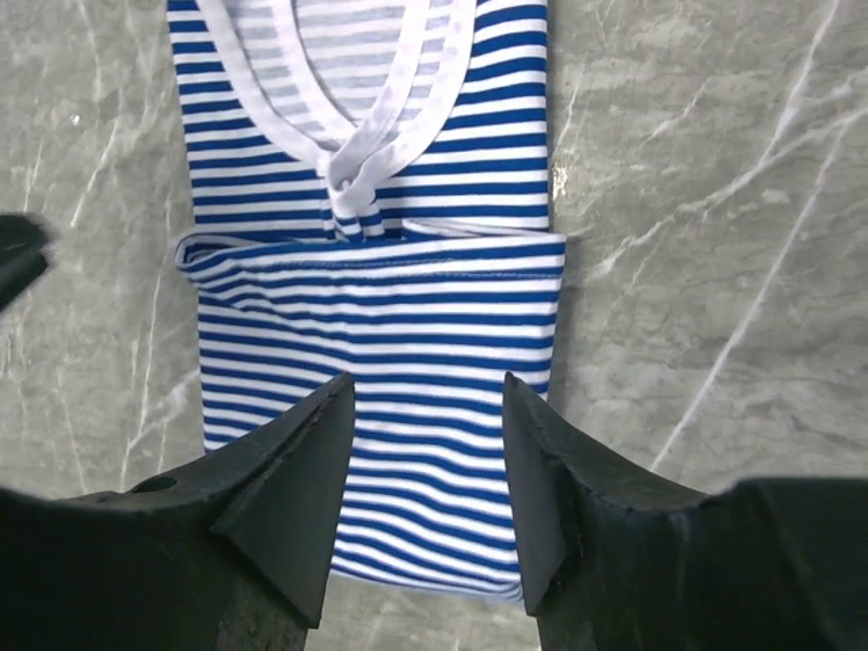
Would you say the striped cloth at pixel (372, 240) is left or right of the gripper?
It's left for the striped cloth at pixel (372, 240).
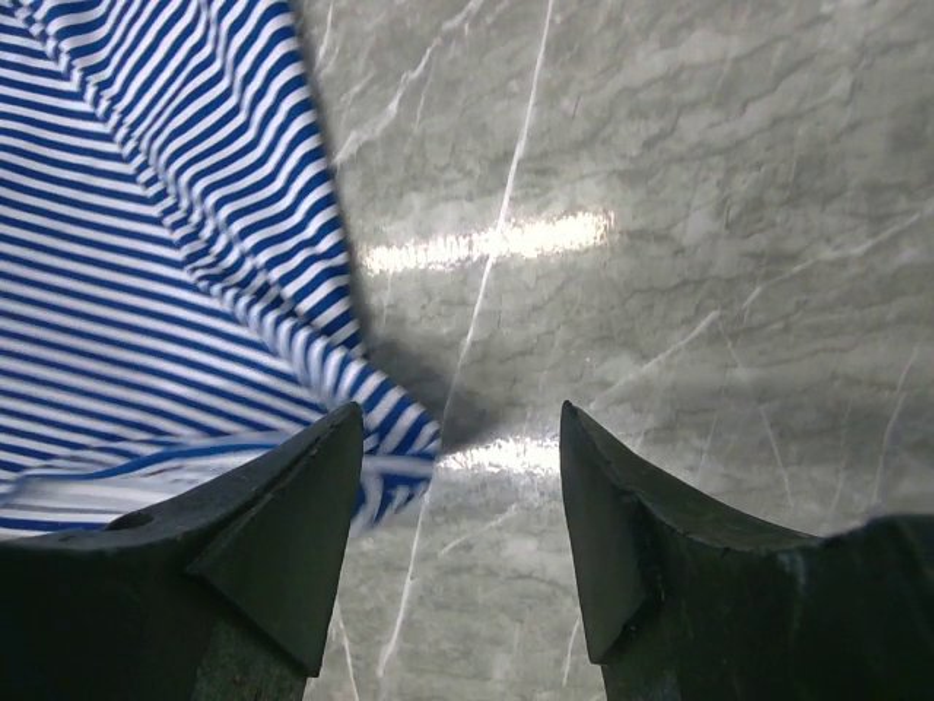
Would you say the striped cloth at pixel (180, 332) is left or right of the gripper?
It's left for the striped cloth at pixel (180, 332).
